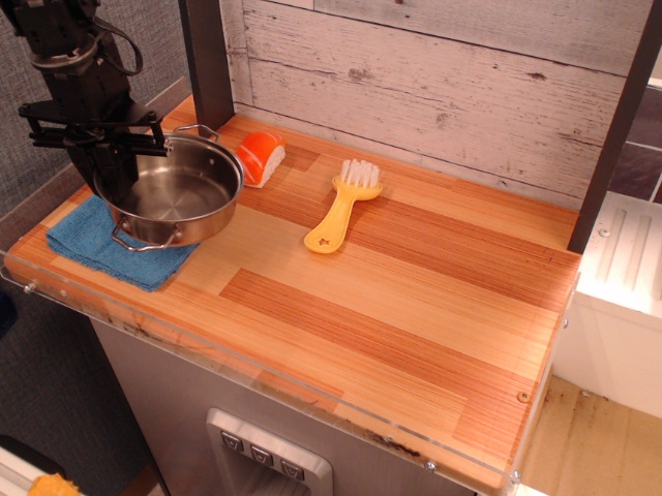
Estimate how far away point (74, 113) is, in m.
0.40
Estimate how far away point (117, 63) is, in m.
0.42
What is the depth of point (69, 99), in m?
0.40
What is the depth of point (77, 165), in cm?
43.2
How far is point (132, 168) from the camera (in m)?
0.46
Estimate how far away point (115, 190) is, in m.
0.44
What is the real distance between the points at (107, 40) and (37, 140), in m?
0.09
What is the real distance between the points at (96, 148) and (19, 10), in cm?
9.4
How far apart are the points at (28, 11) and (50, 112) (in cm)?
7.8
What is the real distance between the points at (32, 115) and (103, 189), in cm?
6.7
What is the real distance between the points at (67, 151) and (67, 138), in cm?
0.9
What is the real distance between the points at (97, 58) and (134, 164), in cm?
8.2
